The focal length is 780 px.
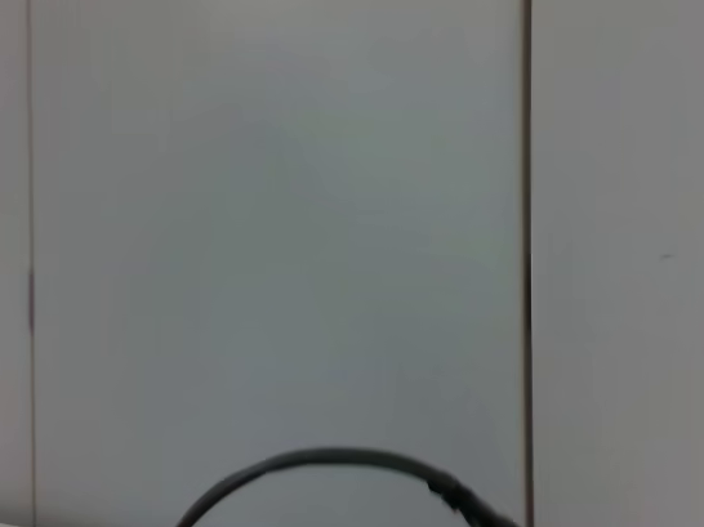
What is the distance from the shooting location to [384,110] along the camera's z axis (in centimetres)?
51.1

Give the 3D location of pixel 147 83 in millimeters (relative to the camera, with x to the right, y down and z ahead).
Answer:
(-153, -135, 588)

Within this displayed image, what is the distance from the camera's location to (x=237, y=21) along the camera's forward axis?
555mm

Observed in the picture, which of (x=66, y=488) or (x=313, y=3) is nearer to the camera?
(x=313, y=3)

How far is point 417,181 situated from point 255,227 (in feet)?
0.406

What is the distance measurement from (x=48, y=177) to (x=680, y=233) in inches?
18.48

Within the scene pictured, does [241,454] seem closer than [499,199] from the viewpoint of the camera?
No

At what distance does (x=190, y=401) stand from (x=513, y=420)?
0.239 meters

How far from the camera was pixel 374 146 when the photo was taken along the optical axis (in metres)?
0.514

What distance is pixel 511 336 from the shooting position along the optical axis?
47.7 cm

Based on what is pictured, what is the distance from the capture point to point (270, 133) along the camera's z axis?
546 mm

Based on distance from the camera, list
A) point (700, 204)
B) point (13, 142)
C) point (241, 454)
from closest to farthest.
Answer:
point (700, 204)
point (241, 454)
point (13, 142)

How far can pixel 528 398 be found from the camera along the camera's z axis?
0.473 meters

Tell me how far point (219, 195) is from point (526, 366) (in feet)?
0.812

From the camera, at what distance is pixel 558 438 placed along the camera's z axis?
1.528ft

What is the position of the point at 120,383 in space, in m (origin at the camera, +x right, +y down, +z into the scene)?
(-0.177, 0.092, 0.602)

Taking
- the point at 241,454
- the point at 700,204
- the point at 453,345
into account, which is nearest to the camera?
the point at 700,204

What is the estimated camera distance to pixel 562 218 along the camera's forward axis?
46.5cm

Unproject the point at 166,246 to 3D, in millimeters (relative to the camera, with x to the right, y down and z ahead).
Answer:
(-138, -13, 584)

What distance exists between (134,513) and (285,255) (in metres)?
0.233

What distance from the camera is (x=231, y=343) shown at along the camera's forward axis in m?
0.561

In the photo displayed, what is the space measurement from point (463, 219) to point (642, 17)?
0.154 meters
